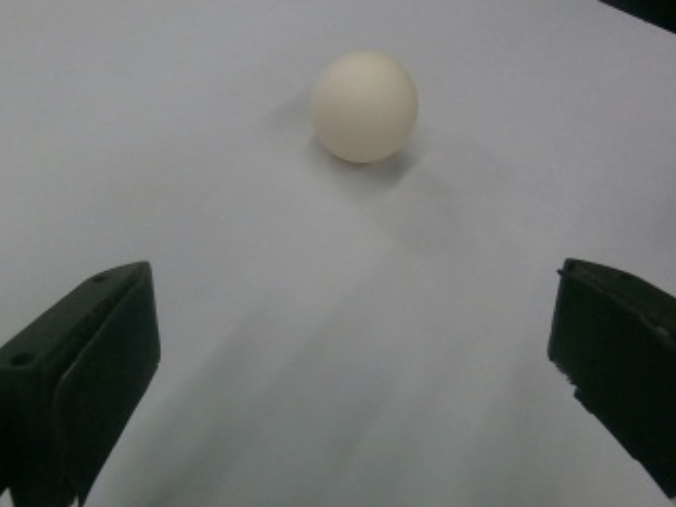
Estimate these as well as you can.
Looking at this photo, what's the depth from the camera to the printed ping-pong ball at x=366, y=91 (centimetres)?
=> ~15.2 centimetres
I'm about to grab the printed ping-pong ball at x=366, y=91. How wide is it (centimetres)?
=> ~3.7 centimetres
